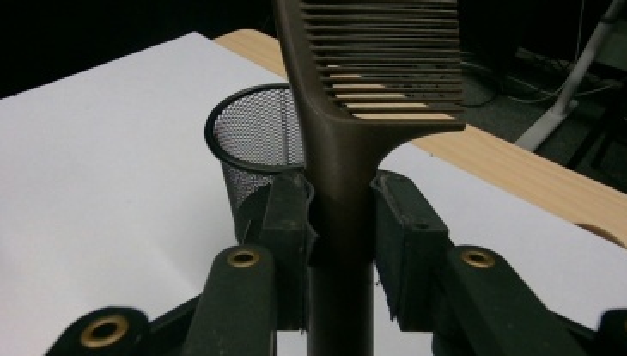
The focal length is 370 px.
(1) How far off is the point at (93, 28) from whoever took this picture?
A. 51.6 cm
B. 75.0 cm
C. 35.4 cm
Solution: B
(2) How far off is the dark brown comb at (358, 102) from whoever took this picture?
A. 21.3 cm
B. 100.5 cm
C. 9.8 cm
D. 46.2 cm
Solution: C
(3) How far off is the point at (586, 190) from whoever took this picture?
A. 34.8 cm
B. 7.3 cm
C. 3.3 cm
D. 15.9 cm
Solution: A
